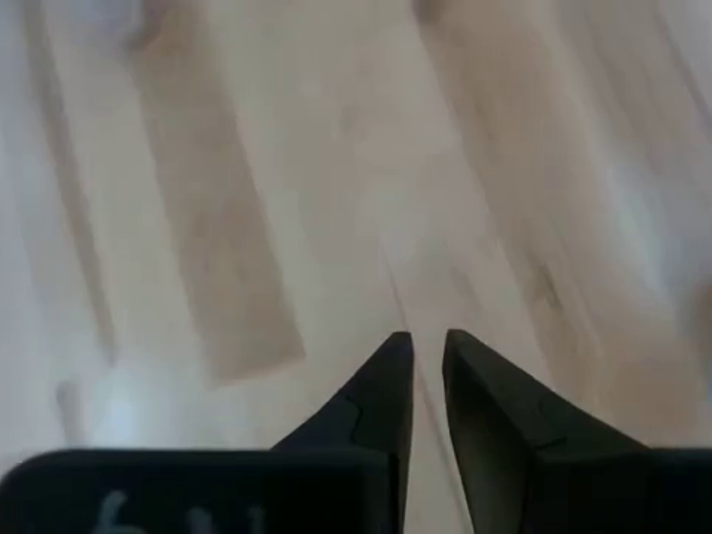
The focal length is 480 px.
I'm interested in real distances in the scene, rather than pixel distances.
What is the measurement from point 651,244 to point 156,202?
0.206 meters

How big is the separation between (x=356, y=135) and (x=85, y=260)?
148 mm

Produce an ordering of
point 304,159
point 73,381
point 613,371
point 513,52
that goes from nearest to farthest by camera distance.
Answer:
point 613,371, point 513,52, point 304,159, point 73,381

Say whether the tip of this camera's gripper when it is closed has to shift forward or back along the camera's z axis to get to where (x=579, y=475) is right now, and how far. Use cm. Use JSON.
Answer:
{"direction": "back", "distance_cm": 6.2}

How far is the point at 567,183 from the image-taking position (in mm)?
166

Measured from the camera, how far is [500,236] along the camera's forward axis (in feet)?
0.567

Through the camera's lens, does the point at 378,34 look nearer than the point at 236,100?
Yes

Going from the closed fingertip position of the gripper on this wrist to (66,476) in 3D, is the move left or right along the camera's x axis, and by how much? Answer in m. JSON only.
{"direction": "left", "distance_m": 0.037}

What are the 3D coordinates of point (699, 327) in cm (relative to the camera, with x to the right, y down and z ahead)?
(11.1, 1.9, 14.8)

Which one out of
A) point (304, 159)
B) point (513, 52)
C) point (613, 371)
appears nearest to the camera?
point (613, 371)

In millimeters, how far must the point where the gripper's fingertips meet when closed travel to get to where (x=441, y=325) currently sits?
71

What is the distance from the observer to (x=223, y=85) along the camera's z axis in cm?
22.1

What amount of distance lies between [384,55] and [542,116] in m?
0.068

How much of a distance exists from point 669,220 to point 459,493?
119 mm

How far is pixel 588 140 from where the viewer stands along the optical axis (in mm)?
165

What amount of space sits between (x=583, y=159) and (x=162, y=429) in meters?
0.205

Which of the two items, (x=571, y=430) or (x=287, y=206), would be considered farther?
(x=287, y=206)

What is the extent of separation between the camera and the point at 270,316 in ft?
0.664

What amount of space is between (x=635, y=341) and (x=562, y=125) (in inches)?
3.12

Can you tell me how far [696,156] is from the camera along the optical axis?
153 mm

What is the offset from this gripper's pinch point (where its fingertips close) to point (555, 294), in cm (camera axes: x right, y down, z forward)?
(5.4, -1.0, 5.6)

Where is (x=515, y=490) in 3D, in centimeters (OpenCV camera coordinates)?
(2.2, 3.0, 6.3)

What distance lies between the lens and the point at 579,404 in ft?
0.522

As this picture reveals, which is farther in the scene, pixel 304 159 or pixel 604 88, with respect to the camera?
pixel 304 159

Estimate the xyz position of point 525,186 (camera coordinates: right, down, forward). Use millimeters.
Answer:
(62, -29, 171)

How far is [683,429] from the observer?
14.8 centimetres

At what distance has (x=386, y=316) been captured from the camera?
0.185 metres
